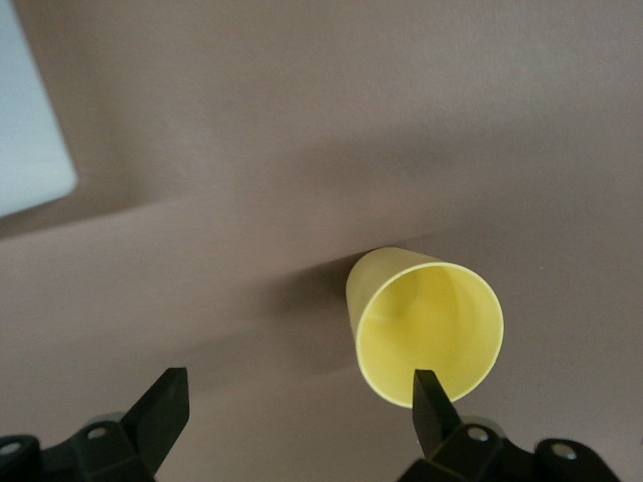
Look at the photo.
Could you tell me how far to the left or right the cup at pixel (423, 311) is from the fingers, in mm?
Right by 75 millimeters.
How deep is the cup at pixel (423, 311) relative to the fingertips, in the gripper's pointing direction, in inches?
About 4 inches.
